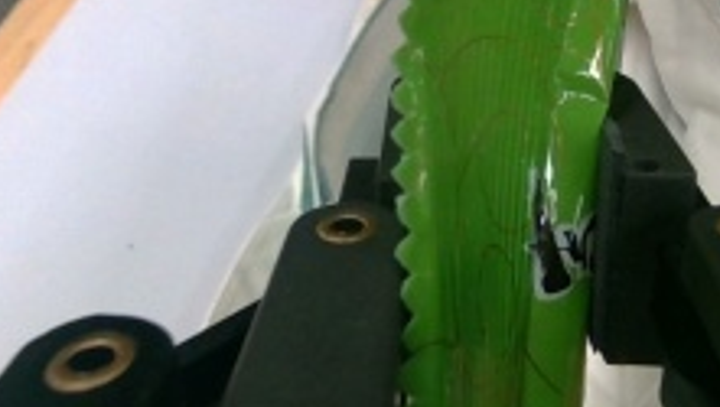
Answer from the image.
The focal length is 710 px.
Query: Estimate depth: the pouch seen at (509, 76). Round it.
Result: 9 cm
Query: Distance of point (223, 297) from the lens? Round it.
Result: 38 cm
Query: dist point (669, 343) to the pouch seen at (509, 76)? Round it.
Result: 4 cm
